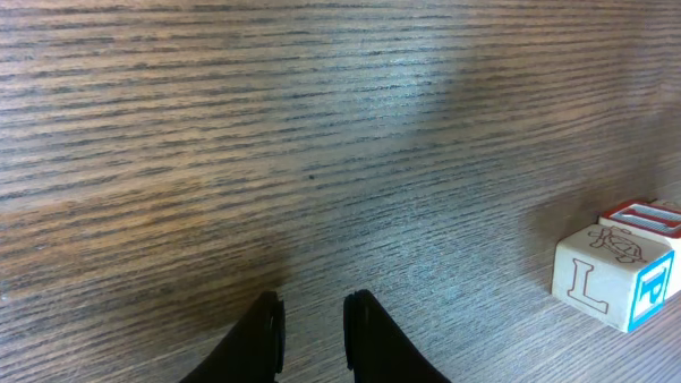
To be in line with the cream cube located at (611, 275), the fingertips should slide 12 cm right.
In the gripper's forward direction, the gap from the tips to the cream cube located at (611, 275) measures 4 cm.
